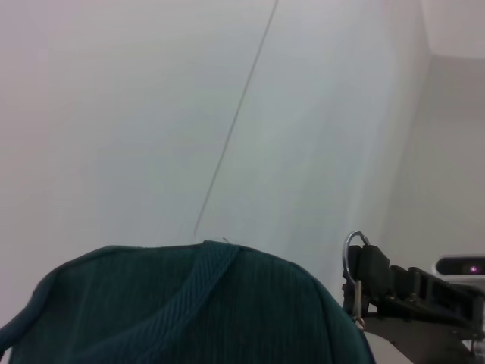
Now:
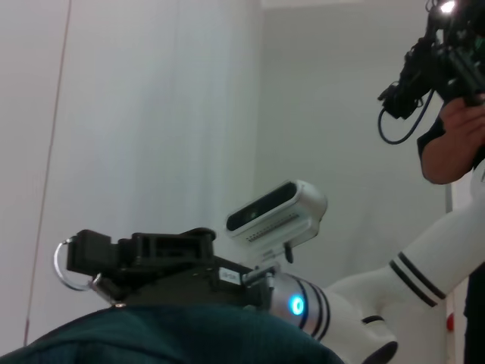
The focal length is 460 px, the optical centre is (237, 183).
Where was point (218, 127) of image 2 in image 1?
[368, 160]
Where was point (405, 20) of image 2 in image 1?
out of view
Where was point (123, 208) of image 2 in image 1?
[269, 220]
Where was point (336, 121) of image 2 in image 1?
out of view
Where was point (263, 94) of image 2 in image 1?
[418, 135]
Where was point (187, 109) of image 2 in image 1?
[344, 137]
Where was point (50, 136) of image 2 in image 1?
[229, 140]
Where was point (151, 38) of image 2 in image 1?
[330, 64]
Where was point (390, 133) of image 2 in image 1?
out of view
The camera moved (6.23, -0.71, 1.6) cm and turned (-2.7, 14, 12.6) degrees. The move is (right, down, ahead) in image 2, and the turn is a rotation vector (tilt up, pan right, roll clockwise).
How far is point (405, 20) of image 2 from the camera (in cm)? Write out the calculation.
Same point in image 1: out of view, so can't triangulate
Estimated depth ≈ 150.7 cm
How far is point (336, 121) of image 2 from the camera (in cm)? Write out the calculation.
Same point in image 1: out of view, so can't triangulate
Estimated depth ≈ 148.4 cm
